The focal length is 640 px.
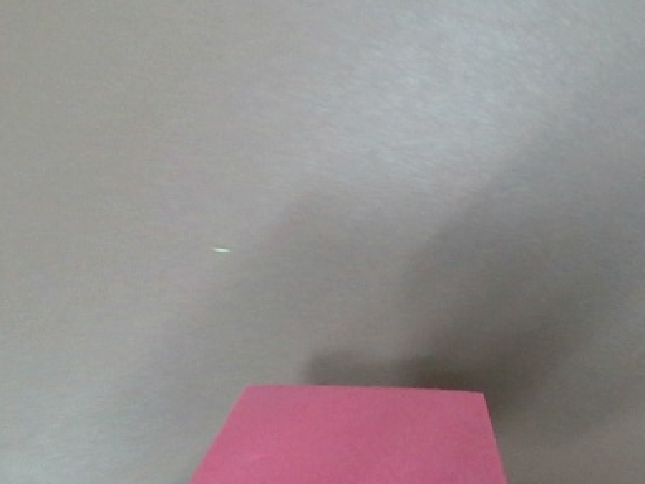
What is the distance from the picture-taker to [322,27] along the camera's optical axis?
0.206m

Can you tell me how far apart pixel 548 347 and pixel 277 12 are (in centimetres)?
13.8

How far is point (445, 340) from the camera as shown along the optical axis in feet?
0.686

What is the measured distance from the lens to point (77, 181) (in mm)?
225

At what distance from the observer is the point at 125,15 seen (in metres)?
0.217

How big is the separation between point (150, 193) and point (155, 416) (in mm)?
77

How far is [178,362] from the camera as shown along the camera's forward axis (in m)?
0.225

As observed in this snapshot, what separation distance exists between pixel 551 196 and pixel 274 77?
9.6 cm

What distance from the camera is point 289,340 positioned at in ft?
0.715

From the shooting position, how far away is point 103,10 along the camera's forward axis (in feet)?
0.714

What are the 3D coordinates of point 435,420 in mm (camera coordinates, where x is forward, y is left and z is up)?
(141, -25, -40)

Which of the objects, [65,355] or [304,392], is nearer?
[304,392]

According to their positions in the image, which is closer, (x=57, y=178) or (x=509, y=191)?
(x=509, y=191)

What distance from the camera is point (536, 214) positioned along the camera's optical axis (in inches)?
7.89

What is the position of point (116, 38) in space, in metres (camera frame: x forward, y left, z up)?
(0.218, 0.065, 0.065)

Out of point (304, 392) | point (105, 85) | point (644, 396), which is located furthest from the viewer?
point (105, 85)

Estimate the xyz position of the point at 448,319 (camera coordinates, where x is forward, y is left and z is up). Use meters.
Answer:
(0.208, -0.042, -0.026)

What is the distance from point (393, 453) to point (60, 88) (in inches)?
6.54

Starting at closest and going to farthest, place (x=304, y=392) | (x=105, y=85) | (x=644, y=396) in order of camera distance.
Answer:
(x=304, y=392) → (x=644, y=396) → (x=105, y=85)

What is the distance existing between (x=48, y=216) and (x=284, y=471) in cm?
14.5

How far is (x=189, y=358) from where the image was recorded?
0.225m

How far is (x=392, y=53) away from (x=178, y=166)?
78mm
